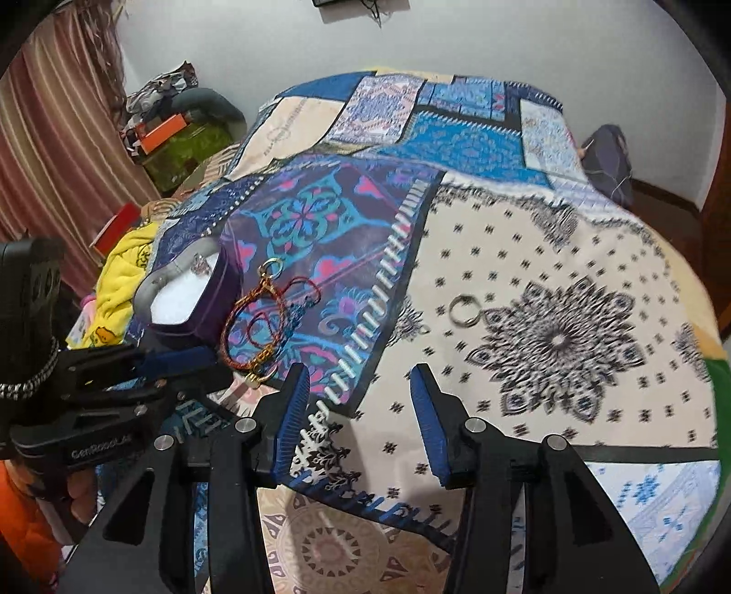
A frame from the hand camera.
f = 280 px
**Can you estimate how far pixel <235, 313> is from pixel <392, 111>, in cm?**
53.6 cm

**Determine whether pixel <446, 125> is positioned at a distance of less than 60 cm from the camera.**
Yes

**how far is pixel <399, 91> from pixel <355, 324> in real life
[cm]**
61.0 cm

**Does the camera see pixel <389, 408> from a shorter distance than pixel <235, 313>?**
Yes

